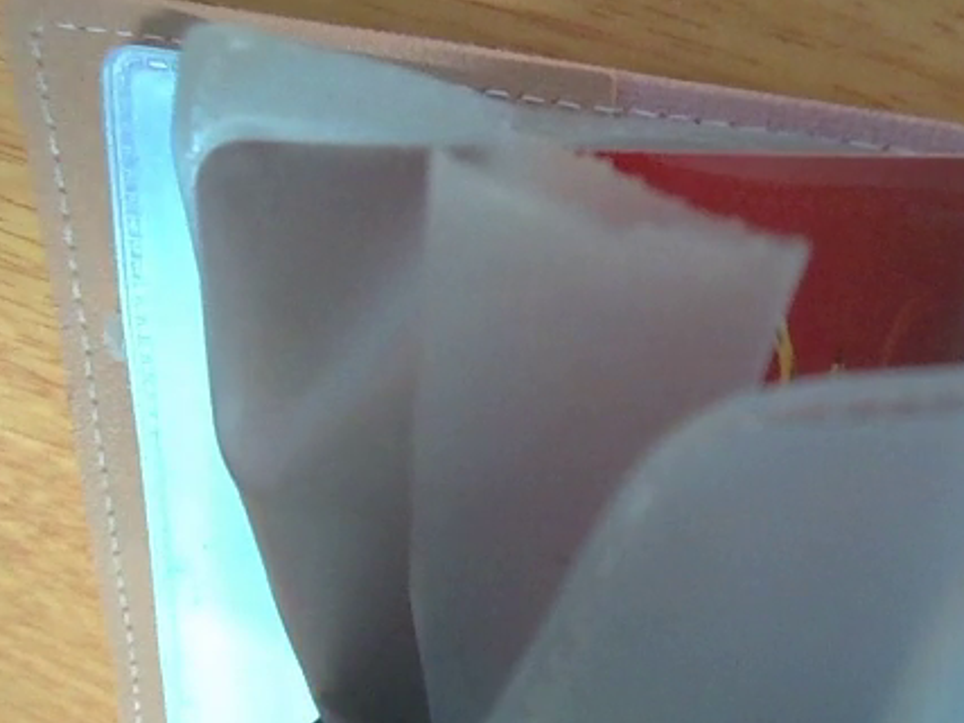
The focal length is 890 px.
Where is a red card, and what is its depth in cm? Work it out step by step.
Position in the image: (904, 231)
Edge pixels: (808, 372), (811, 157)
Size in pixels = sqrt((811 - 808)^2 + (372 - 157)^2) = 215 px
Actual size ≈ 1.7 cm
Depth = focal length * actual size / size in pixels = 890 * 1.7 / 215 = 7.0 cm
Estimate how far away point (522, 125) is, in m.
0.08
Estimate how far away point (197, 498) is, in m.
0.11
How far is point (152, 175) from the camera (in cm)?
9.0
